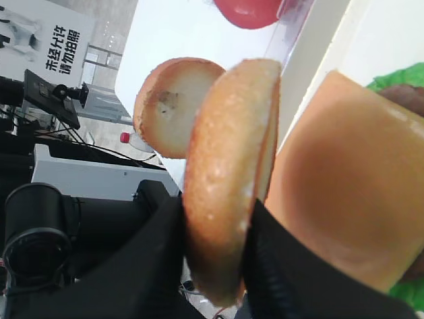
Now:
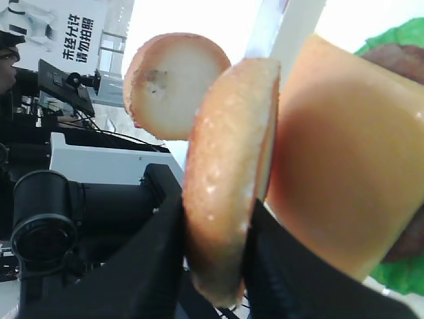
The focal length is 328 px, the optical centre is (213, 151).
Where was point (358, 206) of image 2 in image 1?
[375, 229]
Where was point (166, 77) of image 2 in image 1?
[177, 98]
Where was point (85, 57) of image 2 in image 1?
[68, 69]
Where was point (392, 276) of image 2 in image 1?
[400, 294]
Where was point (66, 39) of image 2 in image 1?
[50, 50]
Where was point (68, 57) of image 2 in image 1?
[51, 67]
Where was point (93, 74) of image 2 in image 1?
[80, 87]
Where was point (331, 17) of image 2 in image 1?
[337, 53]
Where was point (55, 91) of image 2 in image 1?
[41, 102]
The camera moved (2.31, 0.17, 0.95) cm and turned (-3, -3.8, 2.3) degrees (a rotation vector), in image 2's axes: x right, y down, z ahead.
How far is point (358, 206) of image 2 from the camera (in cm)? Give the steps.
Same point in image 1: (375, 229)
Lens distortion: small
Corrected for the turn = (375, 229) rotated by (3, 3.8, -2.3) degrees = (404, 206)
Disparity in x = 404 − 358 = 46 px
Pixels from centre = 404 − 213 = 191 px
Depth = (focal length × move right − pixels from centre × move ahead) / disparity = (328 × 2.31 − 191 × 0.95) / 46 = (757.68 − 181.45) / 46 = 576.23 / 46 = 12.5 cm
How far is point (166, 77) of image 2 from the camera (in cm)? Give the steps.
Same point in image 1: (177, 98)
Lens distortion: small
Corrected for the turn = (177, 98) rotated by (3, 3.8, -2.3) degrees = (196, 82)
Disparity in x = 196 − 166 = 30 px
Pixels from centre = 196 − 213 = -17 px
Depth = (focal length × move right − pixels from centre × move ahead) / disparity = (328 × 2.31 − (-17) × 0.95) / 30 = (757.68 − (-16.15)) / 30 = 773.83 / 30 = 25.8 cm
